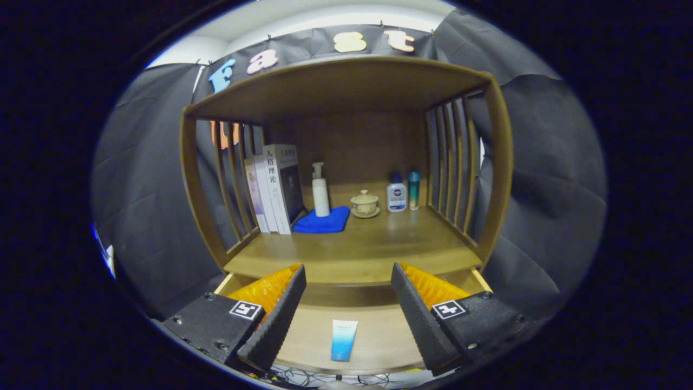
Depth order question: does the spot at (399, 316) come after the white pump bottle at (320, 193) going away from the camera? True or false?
False.
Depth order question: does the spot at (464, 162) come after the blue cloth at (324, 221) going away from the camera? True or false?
False.
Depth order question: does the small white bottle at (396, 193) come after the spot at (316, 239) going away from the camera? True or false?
True.
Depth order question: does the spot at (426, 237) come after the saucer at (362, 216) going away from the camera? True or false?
False.
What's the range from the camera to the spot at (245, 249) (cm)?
34.8 cm, roughly.
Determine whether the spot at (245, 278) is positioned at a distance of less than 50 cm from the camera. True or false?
True.
